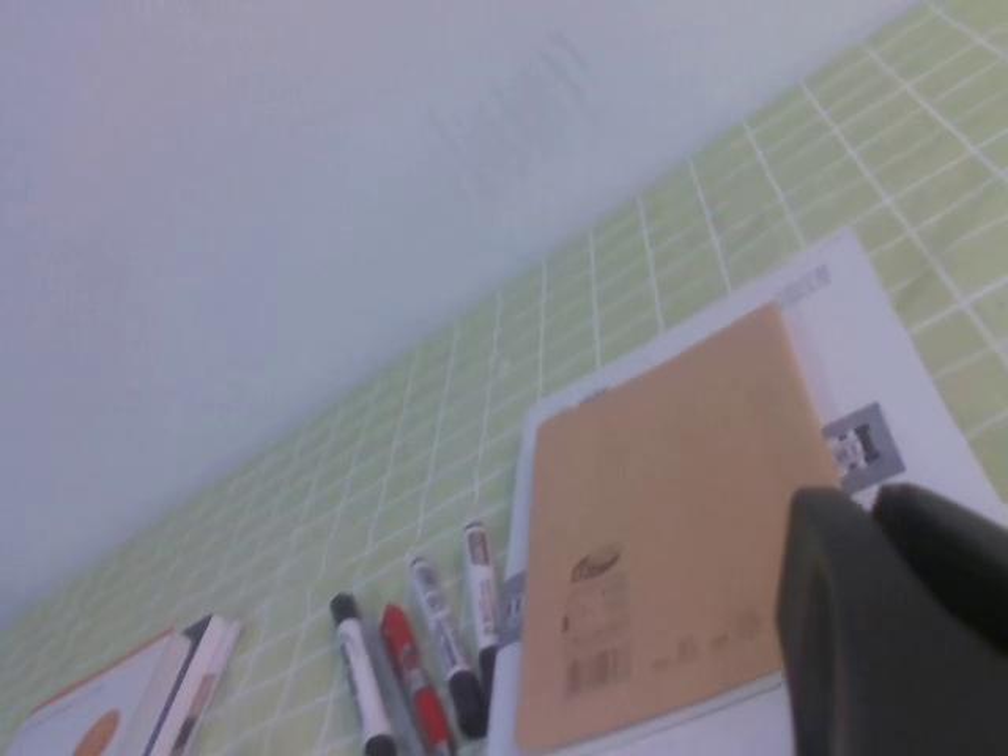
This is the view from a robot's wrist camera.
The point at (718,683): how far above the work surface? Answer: It's 27 mm up.
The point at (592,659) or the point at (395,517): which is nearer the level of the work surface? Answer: The point at (395,517) is lower.
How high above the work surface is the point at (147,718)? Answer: Its height is 19 mm.
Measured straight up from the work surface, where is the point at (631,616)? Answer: Its height is 28 mm.
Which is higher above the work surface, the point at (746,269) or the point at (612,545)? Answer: It's the point at (612,545).
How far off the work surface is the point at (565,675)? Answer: Its height is 30 mm.
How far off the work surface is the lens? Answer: The camera is at 271 mm.
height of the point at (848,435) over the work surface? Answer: It's 22 mm up.
